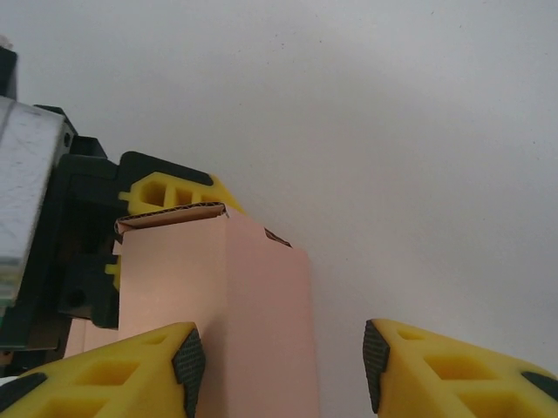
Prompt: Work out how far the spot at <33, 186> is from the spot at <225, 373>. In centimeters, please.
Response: Straight line: 7.6 cm.

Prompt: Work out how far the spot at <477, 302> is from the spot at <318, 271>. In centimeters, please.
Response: Straight line: 7.8 cm.

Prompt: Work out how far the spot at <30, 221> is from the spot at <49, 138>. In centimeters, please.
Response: Straight line: 2.7 cm.

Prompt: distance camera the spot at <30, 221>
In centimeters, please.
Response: Its depth is about 9.5 cm.

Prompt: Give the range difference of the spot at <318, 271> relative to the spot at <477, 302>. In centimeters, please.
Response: 2.8 cm behind.

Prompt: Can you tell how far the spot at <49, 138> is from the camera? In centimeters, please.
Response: Somewhere near 10.4 cm.

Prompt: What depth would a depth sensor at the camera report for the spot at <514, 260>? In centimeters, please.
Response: 15.9 cm.

